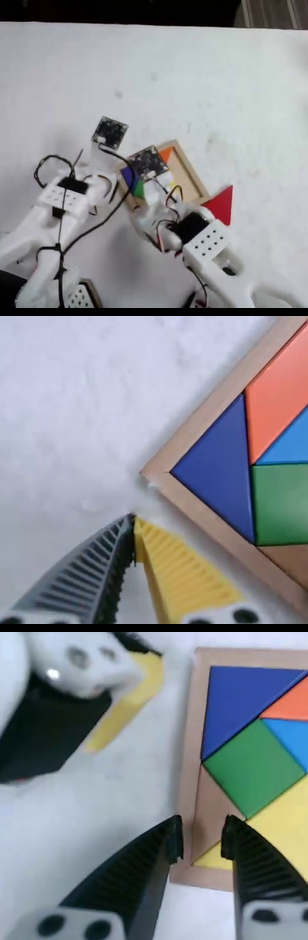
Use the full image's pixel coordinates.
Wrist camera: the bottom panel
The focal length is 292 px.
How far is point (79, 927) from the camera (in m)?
0.073
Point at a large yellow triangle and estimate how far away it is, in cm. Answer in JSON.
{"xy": [307, 824], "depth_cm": 15.6}
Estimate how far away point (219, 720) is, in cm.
16.3
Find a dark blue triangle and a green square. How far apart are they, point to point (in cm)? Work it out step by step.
Dark blue triangle: pixel (242, 690), depth ≈ 16.1 cm
Green square: pixel (255, 768), depth ≈ 15.9 cm
Difference in the image plane ≈ 4.3 cm
Depth difference = 16.1 - 15.9 = 0.2 cm
Total distance = √(difference in the image plane² + depth difference²) = √(4.3² + 0.2²) = 4.3 cm
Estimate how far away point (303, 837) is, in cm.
15.6
